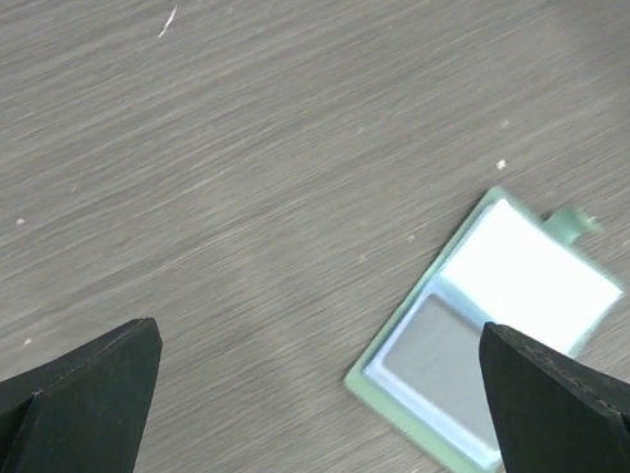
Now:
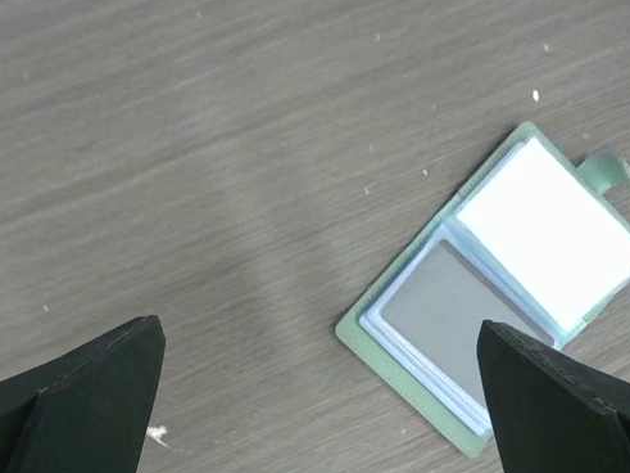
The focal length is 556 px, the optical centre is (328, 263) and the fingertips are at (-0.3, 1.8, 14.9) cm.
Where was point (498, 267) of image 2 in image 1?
[482, 315]
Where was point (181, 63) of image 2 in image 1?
[198, 167]
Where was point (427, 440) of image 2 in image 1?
out of view
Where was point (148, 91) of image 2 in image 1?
[172, 193]
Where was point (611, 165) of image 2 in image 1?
[572, 218]
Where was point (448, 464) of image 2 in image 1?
out of view
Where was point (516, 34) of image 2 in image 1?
[478, 115]
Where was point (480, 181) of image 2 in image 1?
[460, 241]
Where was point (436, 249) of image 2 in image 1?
[427, 303]
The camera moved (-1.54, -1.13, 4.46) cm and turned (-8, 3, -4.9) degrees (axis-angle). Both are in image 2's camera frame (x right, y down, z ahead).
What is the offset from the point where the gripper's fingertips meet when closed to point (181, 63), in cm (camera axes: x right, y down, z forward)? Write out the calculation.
Same point in image 1: (198, 167)
Lens distortion: small
Without the rotation = (198, 167) rotated by (8, -3, 4.9) degrees = (174, 70)
Disparity in x = 174 − 181 = -7 px, too small to triangulate
Depth ≈ 28.9 cm
Right of the camera = (x − centre x) × depth / focal length = (181 − 328) × 28.9 / 556 = -7.6 cm
Down from the camera = (y − centre y) × depth / focal length = (63 − 263) × 28.9 / 556 = -10.4 cm
Offset = (right, down, depth) − fingertips = (-7.6, -10.4, 28.9) − (-0.3, 1.8, 14.9) = (-7.3, -12.2, 14.0) cm
Between the fingers? no
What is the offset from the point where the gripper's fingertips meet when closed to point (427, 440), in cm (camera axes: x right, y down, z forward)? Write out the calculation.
Same point in image 1: out of view, so can't triangulate
Depth ≈ 29.9 cm
Right of the camera = (x − centre x) × depth / focal length = (427 − 328) × 29.9 / 556 = 5.3 cm
Down from the camera = (y − centre y) × depth / focal length = (440 − 263) × 29.9 / 556 = 9.5 cm
Offset = (right, down, depth) − fingertips = (5.3, 9.5, 29.9) − (-0.3, 1.8, 14.9) = (5.6, 7.7, 15.0) cm
Between the fingers? no
